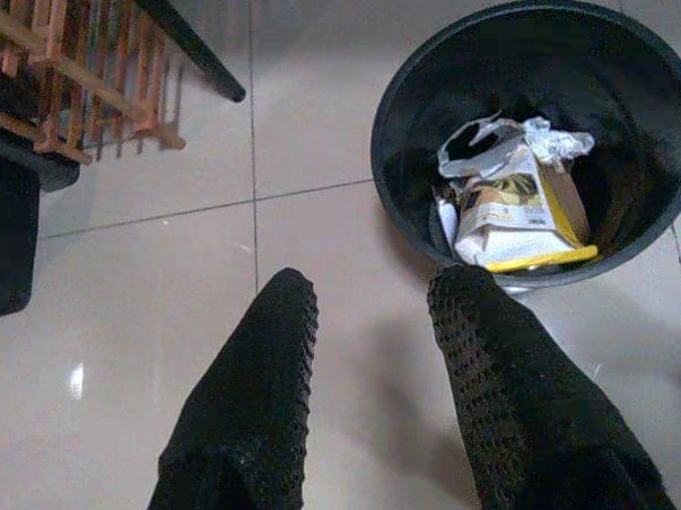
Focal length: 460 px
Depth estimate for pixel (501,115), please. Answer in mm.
About 536 mm.
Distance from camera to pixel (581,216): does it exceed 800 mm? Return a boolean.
False
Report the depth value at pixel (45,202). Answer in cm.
About 85.1 cm.
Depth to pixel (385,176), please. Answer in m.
About 0.421 m.
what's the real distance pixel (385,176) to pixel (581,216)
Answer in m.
About 0.264 m.
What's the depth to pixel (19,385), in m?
About 0.803 m.
